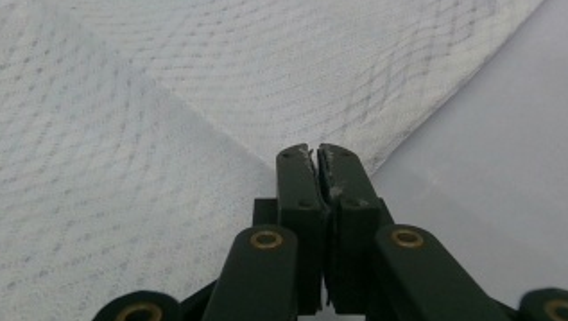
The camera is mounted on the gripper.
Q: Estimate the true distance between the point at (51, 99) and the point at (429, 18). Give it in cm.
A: approx 14.5 cm
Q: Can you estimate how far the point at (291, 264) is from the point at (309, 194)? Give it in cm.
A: I'd say 2.0 cm.
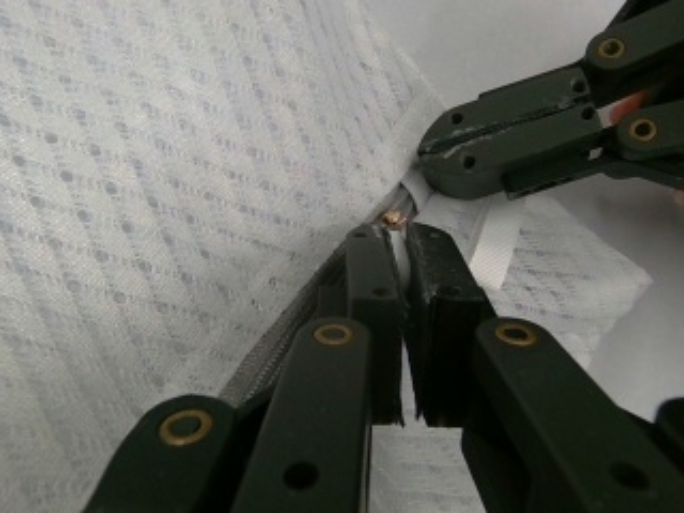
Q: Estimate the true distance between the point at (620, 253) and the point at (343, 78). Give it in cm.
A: approx 11.7 cm
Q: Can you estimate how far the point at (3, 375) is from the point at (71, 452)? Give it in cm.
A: I'd say 1.7 cm.
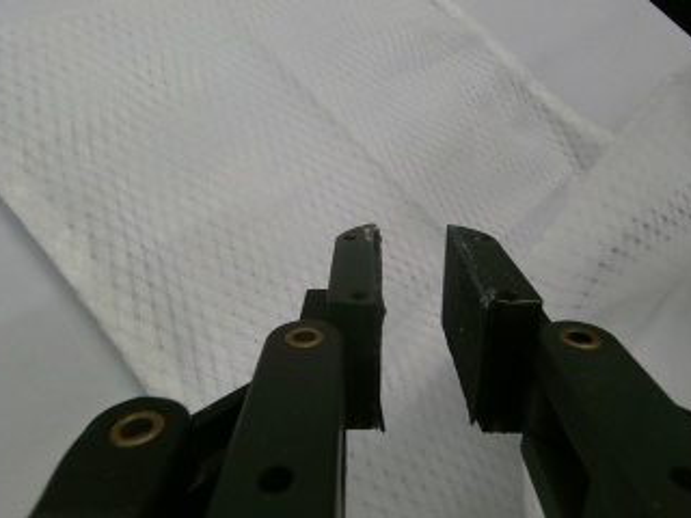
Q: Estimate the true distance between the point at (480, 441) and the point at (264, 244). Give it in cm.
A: approx 11.7 cm
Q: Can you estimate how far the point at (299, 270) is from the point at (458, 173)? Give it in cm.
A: I'd say 10.7 cm.
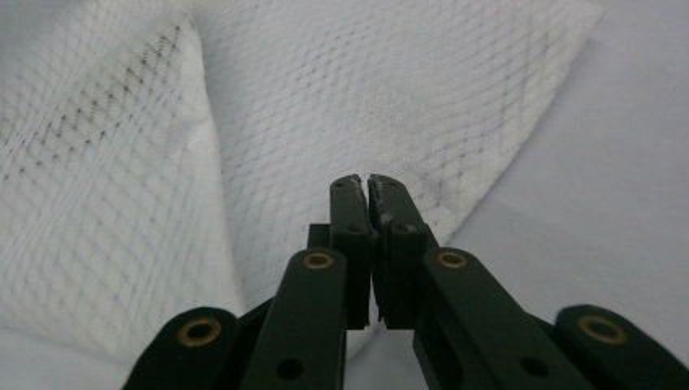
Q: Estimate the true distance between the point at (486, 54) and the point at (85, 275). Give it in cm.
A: approx 17.4 cm
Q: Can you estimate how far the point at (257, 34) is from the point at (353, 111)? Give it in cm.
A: I'd say 7.6 cm.
